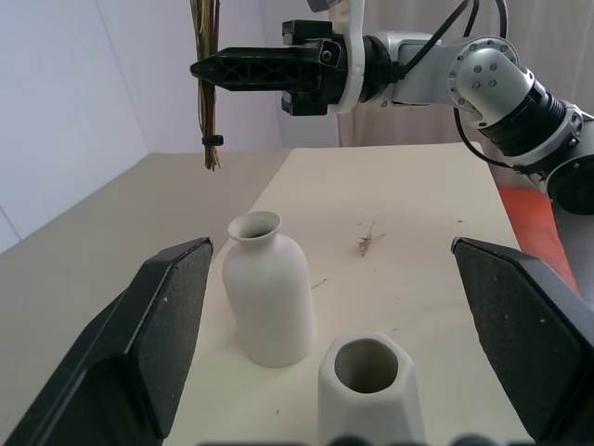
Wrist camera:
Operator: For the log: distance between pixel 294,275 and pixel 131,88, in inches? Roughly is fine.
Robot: 29 inches
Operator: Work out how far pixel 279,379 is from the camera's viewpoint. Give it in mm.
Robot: 329 millimeters
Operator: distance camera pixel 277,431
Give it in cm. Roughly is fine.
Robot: 29 centimeters
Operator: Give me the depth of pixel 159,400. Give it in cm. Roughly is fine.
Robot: 7 centimeters
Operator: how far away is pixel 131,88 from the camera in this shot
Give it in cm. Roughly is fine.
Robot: 84 centimeters
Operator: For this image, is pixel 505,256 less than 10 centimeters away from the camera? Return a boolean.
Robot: True
